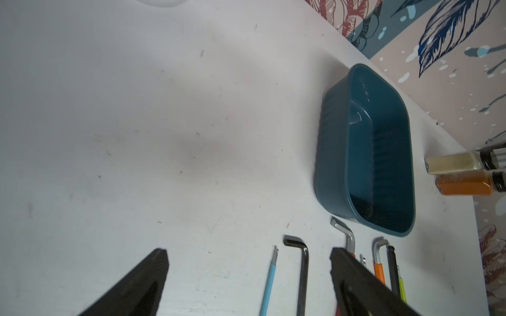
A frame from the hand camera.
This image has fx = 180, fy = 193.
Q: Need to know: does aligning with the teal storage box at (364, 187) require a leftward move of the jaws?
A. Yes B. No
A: B
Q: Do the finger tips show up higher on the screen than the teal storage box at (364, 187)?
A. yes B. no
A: B
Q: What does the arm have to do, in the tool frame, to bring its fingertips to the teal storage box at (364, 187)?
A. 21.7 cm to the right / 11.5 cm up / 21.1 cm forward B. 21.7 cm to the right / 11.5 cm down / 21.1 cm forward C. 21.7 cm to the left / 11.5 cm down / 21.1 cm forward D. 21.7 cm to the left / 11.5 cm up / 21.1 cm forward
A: B
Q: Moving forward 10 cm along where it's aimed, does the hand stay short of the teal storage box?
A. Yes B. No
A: A
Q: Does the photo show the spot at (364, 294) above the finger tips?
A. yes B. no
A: B
